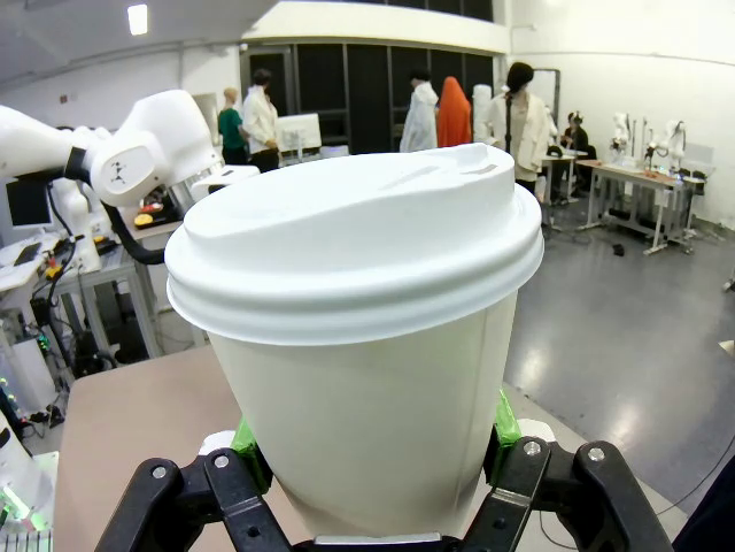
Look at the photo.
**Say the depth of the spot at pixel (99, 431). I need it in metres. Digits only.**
0.63

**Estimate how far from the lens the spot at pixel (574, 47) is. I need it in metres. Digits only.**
5.71

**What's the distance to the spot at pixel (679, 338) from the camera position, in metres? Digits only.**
2.33

